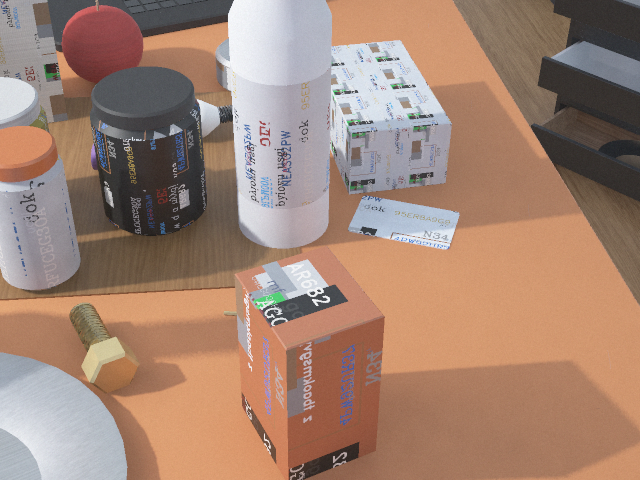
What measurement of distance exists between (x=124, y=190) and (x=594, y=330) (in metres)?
0.38

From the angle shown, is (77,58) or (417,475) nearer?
(417,475)

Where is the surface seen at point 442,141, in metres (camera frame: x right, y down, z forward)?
(0.106, -0.085, 0.844)

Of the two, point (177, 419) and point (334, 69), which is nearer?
point (177, 419)

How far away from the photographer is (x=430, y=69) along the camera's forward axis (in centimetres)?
104.3

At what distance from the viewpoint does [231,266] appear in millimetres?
776

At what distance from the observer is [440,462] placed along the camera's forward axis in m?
0.62

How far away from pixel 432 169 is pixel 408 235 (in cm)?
8.0

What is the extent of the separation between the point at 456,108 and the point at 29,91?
422mm

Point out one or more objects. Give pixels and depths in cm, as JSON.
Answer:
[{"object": "jar", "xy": [34, 211], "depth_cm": 70.1}, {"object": "box", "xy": [385, 120], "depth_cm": 83.6}]

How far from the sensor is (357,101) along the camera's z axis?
2.824 feet

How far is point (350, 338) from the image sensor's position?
55.5 centimetres

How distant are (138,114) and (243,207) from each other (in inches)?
4.55

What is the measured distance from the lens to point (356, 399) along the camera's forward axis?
59.0 centimetres

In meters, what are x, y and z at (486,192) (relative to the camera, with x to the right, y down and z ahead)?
(0.147, -0.042, 0.863)

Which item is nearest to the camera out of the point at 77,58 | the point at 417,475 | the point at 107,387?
the point at 417,475

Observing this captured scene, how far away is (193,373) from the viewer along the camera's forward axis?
0.69 metres

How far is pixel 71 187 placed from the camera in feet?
2.82
